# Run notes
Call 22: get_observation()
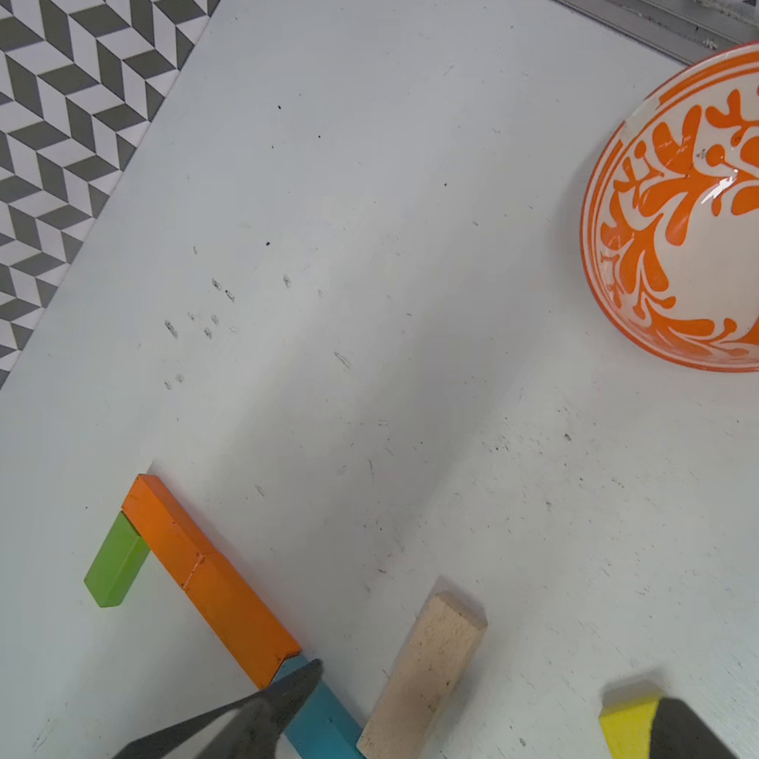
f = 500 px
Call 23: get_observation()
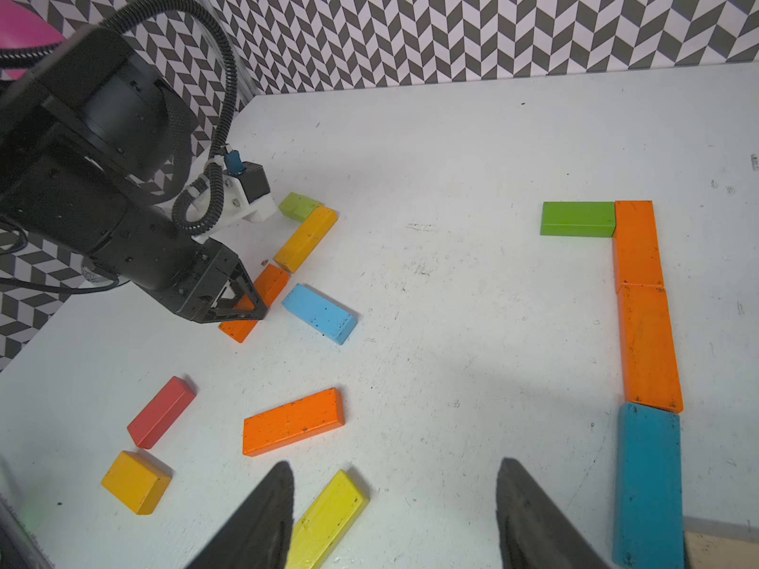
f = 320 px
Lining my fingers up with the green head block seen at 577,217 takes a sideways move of seven inches right.
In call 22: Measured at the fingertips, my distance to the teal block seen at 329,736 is eight inches.
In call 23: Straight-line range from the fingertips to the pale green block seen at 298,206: fifteen inches.
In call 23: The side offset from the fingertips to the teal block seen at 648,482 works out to six inches right.
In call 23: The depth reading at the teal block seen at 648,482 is seven inches.
